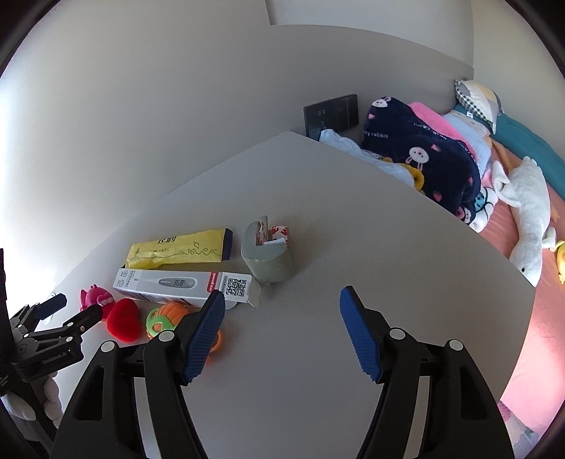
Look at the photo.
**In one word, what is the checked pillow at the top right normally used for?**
Sleeping

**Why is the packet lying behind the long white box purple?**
It isn't purple; that packet is yellow.

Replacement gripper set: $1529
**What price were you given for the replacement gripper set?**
$1529

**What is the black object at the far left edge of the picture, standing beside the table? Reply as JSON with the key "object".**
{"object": "robot arm"}

**Estimate the extra distance from the camera to the dark rabbit-print blanket at (423,155) compared with the box at (180,286).**
Approx. 163 millimeters

